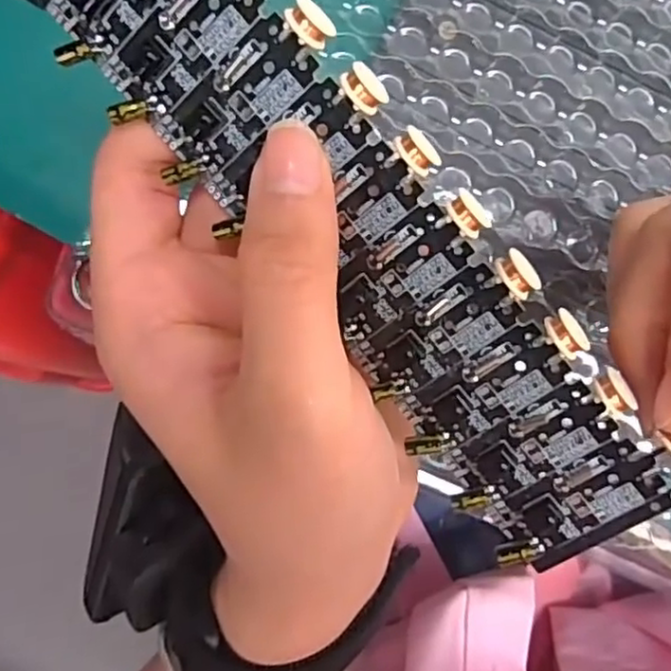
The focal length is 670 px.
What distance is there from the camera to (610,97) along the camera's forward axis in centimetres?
23.9

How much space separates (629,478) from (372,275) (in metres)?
0.069

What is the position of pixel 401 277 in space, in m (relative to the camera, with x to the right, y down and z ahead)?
(0.014, -0.013, 0.139)

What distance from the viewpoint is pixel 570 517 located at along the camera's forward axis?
5.89 inches

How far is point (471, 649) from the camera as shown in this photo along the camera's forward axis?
248 mm

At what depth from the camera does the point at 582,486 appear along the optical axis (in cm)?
14.5

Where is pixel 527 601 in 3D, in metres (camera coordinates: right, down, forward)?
(0.075, 0.100, 0.266)

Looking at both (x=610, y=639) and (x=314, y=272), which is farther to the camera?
(x=610, y=639)

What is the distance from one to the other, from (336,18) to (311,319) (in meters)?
0.148

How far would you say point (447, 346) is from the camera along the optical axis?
142 millimetres

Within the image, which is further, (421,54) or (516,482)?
(421,54)

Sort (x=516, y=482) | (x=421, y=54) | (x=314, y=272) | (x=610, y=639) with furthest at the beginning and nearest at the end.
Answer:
(x=610, y=639) > (x=421, y=54) > (x=516, y=482) > (x=314, y=272)

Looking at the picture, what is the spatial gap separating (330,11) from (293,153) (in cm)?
12.7

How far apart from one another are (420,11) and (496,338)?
0.153 meters

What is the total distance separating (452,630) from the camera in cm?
24.6

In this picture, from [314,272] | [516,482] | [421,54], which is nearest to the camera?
[314,272]

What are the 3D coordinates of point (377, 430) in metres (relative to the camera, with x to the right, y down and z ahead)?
(0.009, 0.019, 0.144)

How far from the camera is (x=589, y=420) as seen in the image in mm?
138

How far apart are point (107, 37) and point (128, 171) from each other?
27 mm

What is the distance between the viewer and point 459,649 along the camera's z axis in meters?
0.245

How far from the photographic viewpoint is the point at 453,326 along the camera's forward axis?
14.0cm

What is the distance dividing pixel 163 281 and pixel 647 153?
0.191 meters

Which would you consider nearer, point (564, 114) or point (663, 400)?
point (663, 400)
